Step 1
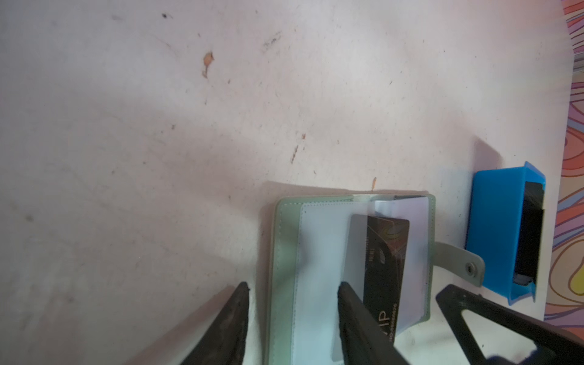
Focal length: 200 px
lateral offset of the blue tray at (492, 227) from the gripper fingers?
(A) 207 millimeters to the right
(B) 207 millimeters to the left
A
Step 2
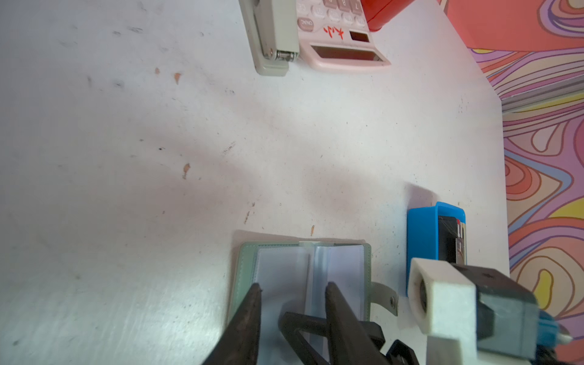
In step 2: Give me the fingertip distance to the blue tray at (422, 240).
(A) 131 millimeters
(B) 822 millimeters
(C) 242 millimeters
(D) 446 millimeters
C
